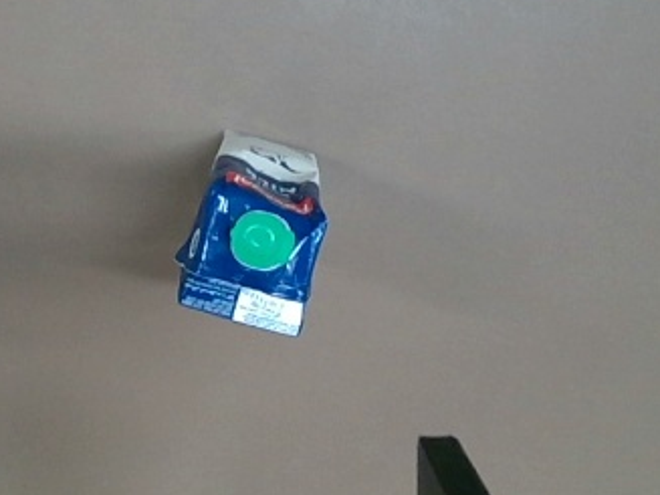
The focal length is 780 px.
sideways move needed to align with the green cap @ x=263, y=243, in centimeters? 2.7 centimeters to the right.
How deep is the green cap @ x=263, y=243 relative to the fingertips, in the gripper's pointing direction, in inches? Approx. 10.6 inches.
